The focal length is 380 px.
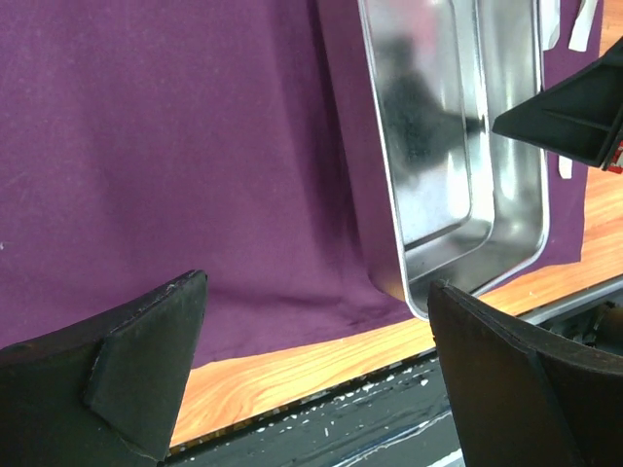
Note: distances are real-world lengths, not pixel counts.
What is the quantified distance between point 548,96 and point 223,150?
0.219 metres

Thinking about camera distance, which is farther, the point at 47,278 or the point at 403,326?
the point at 403,326

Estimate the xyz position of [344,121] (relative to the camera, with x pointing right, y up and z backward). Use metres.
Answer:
(0.016, 0.070, -0.229)

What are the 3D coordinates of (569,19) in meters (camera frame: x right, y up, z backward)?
(0.231, 0.199, -0.344)

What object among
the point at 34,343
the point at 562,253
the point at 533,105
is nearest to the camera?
the point at 34,343

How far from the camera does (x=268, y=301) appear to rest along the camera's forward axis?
260 millimetres

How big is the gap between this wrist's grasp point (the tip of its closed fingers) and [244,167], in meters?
0.121

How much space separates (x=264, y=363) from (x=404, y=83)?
228mm

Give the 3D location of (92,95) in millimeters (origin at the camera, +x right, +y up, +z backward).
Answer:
(-120, 76, -201)

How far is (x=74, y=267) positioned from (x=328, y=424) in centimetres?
22.8

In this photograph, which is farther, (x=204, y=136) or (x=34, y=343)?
(x=204, y=136)

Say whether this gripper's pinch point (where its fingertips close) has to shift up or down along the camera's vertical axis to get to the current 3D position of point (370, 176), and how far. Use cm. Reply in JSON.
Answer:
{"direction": "up", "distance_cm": 5.3}

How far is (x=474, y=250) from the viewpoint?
294 millimetres

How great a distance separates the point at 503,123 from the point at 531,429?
0.258 m

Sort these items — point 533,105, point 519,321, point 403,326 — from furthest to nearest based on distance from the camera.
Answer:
1. point 403,326
2. point 533,105
3. point 519,321

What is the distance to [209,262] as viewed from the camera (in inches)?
9.61

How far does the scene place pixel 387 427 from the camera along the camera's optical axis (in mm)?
348

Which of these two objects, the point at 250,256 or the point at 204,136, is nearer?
the point at 204,136

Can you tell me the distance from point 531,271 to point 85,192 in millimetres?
389

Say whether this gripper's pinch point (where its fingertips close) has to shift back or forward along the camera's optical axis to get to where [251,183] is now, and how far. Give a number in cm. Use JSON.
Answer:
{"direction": "forward", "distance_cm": 9.7}

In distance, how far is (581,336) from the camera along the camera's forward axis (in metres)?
0.441

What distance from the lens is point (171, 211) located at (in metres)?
0.228

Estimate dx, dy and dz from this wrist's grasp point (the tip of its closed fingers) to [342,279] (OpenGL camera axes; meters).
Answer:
(0.019, -0.014, -0.139)

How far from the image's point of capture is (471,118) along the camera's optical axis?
0.302 meters

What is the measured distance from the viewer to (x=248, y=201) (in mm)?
248

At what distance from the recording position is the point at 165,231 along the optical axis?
0.751 ft

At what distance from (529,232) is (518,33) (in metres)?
0.142
